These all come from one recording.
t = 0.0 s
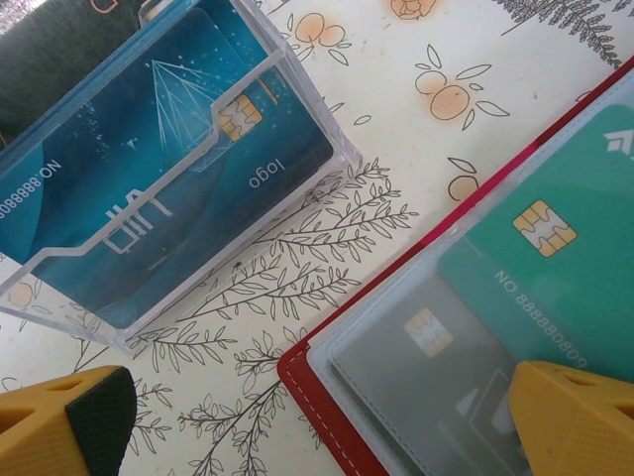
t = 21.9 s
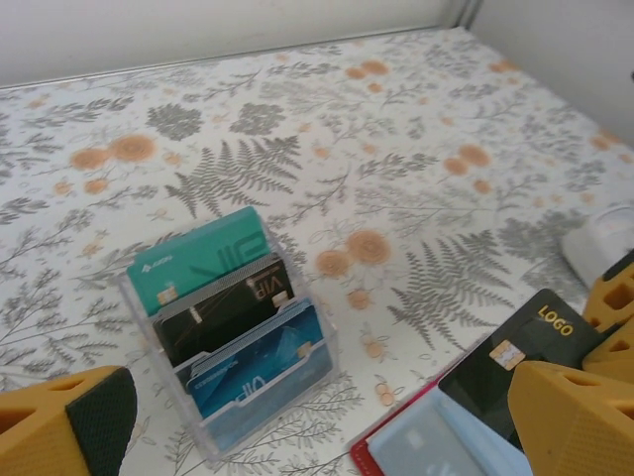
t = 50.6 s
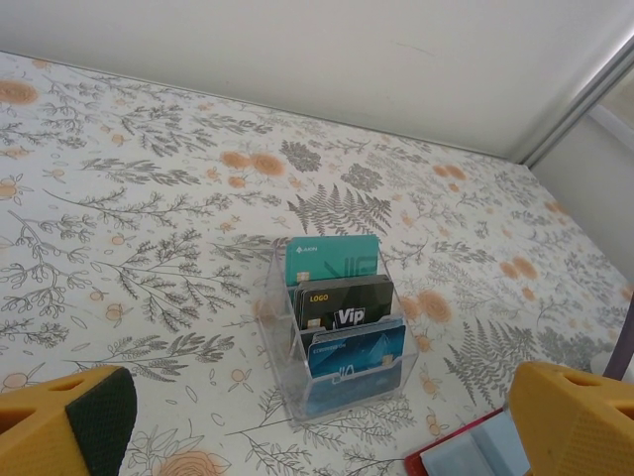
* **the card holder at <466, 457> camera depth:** 30.7 cm.
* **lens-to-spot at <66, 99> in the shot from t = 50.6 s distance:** 40.8 cm.
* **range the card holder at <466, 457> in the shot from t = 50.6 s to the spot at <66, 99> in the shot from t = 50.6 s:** 50.8 cm.
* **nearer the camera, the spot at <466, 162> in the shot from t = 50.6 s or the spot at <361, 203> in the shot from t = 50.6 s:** The spot at <361, 203> in the shot from t = 50.6 s.
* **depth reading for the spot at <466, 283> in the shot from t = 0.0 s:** 9.9 cm.
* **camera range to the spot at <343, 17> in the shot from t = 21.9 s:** 64.4 cm.
